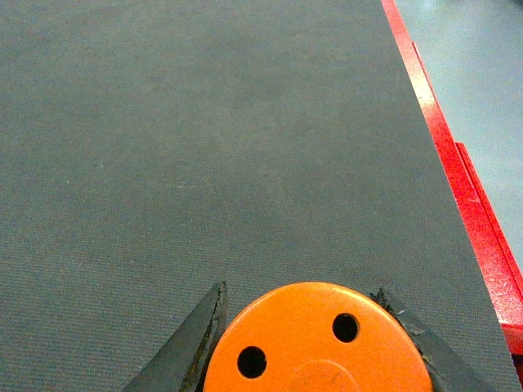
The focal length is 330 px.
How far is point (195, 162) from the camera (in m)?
0.341
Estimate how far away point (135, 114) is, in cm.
39.2
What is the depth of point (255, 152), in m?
0.357
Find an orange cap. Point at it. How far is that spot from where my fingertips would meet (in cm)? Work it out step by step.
Where the fingertips would meet: at (294, 277), depth ≈ 10.1 cm
Orange cap: at (309, 336), depth ≈ 6.8 cm
Ahead = object depth - fingertip depth = 6.8 - 10.1 = -3.3 cm
Right of the fingertips ≈ 0.0 cm
Down from the fingertips ≈ 0.5 cm
Total distance = sqrt(ahead^2 + right^2 + down^2) = sqrt((-3.3)^2 + 0.0^2 + 0.5^2) = 3.3 cm
